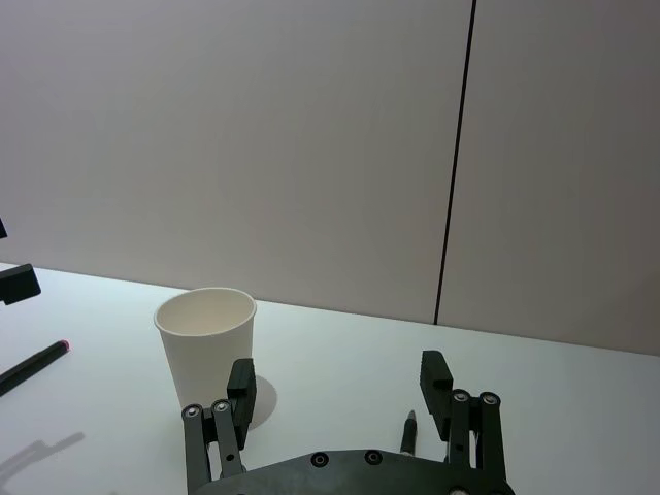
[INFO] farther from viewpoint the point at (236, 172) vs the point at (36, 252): The point at (36, 252)
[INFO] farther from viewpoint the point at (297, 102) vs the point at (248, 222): The point at (248, 222)
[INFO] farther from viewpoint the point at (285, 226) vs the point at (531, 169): The point at (285, 226)
